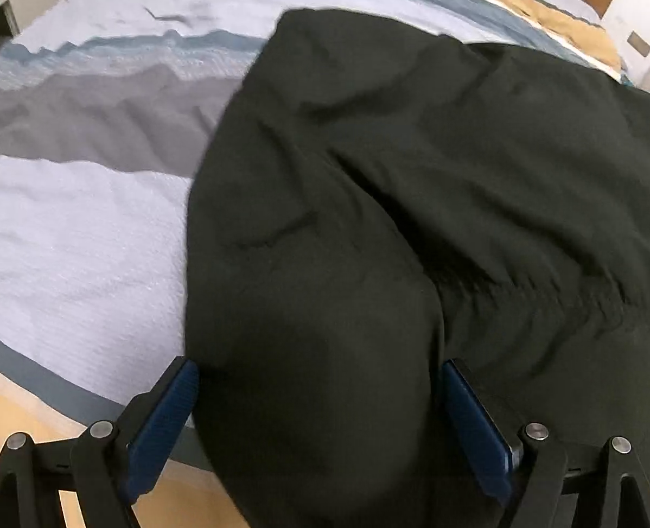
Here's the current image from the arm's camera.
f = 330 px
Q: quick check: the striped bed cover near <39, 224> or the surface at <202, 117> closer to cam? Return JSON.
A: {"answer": "striped bed cover near <39, 224>"}
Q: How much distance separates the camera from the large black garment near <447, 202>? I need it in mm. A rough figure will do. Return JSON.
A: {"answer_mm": 141}
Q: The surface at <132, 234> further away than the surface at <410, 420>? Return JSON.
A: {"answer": true}
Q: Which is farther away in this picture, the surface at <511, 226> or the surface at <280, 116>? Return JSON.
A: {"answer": "surface at <280, 116>"}
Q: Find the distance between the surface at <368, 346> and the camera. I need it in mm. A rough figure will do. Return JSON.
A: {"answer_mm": 115}
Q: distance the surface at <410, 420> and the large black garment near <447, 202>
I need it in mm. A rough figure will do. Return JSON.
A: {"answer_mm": 93}
